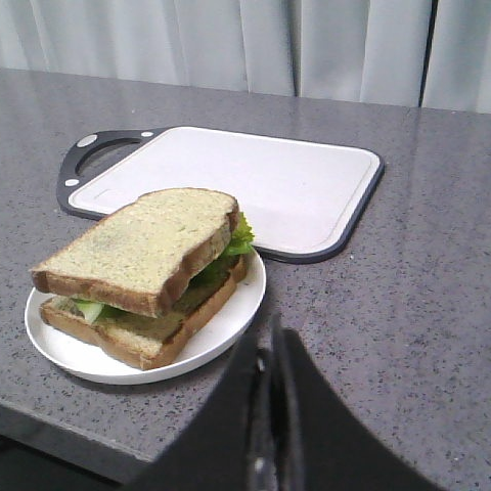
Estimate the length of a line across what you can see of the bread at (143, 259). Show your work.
True size ≈ 13.7 cm
Opposite edges: (88, 299), (231, 197)
Size in pixels = √((231 - 88)² + (299 - 197)²) = 176 px
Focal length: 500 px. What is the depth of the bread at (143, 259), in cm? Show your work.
Distance from the camera = focal length · true size / size in pixels = 500 · 13.7 / 176 = 38.9 cm
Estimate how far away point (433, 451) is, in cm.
29.2
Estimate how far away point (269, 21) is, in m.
0.764
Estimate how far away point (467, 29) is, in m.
0.676
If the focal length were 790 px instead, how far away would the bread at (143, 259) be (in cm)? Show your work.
Distance from the camera = focal length · true size / size in pixels = 790 · 13.7 / 176 = 61.5 cm
